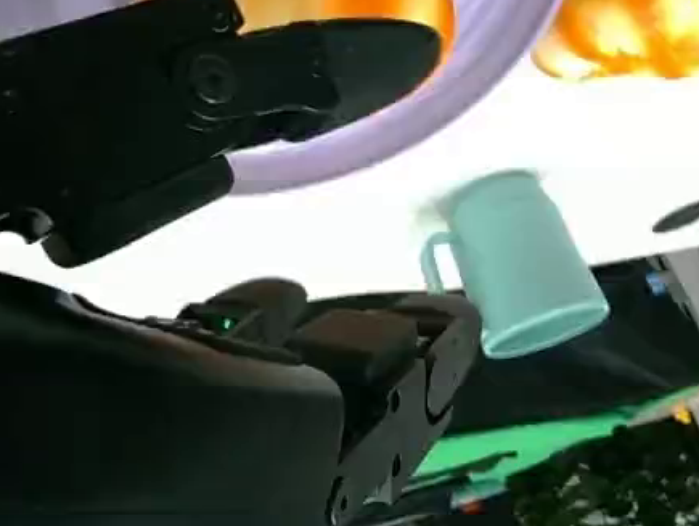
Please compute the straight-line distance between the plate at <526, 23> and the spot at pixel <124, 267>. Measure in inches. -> Best guess: 10.0 in.
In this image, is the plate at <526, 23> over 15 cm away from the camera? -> Yes.
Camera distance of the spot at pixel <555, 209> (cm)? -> Maybe 38.5 cm.
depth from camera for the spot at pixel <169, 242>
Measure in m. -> I'd estimate 0.353 m.
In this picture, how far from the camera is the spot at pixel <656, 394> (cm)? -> 93.0 cm or so.
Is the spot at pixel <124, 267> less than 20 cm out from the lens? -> No.
